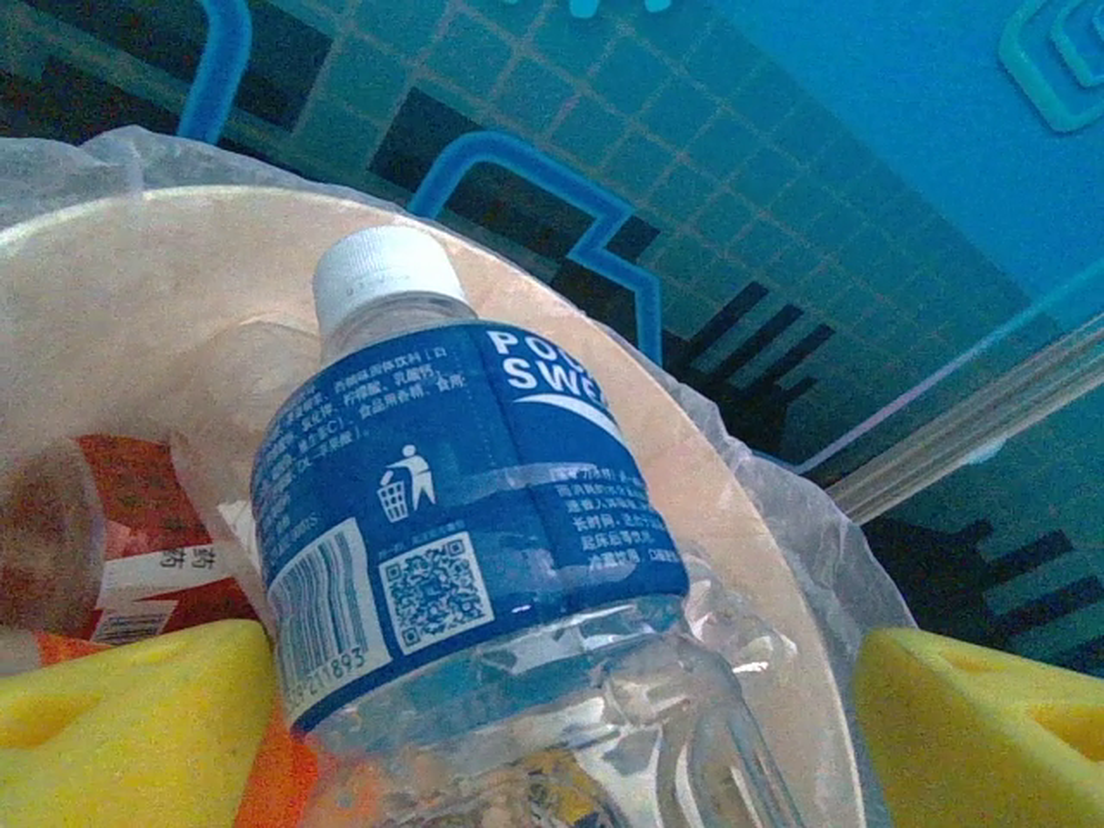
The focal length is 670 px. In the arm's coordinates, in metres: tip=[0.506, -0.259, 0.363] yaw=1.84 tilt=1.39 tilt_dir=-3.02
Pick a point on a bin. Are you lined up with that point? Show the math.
Bin: at (742, 535)
Going straight down, the gripper lands at: (561, 659)
Offset right in the image ≈ 0.124 m
Offset up in the image ≈ 0.115 m
Image right, in the arm's axes = (cos(yaw), sin(yaw)) = (cos(1.84), sin(1.84)) = (-0.266, 0.964)
Image up, in the arm's axes = (-sin(yaw), cos(yaw)) = (-0.964, -0.266)
Move = offset right × image right + offset up × image up = 0.124 × (-0.266, 0.964) + 0.115 × (-0.964, -0.266) = (-0.144, 0.089) m
New position = tip + move = (0.506, -0.259) + (-0.144, 0.089) = (0.362, -0.170) m
Length of the move = √((-0.144)² + 0.089²) = 0.169 m
Lined up (within 0.02 m)? 0.169 ≥ 0.02, so no
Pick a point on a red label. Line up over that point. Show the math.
Red label: at (147, 518)
Going straight down, the gripper lands at: (561, 659)
Offset right in the image ≈ -0.057 m
Offset up in the image ≈ 0.071 m
Image right, in the arm's axes = (cos(yaw), sin(yaw)) = (cos(1.84), sin(1.84)) = (-0.266, 0.964)
Image up, in the arm's axes = (-sin(yaw), cos(yaw)) = (-0.964, -0.266)
Move = offset right × image right + offset up × image up = -0.057 × (-0.266, 0.964) + 0.071 × (-0.964, -0.266) = (-0.053, -0.074) m
New position = tip + move = (0.506, -0.259) + (-0.053, -0.074) = (0.453, -0.333) m
Length of the move = √((-0.053)² + (-0.074)²) = 0.091 m
Lined up before the move (within 0.02 m)? 0.091 ≥ 0.02, so no
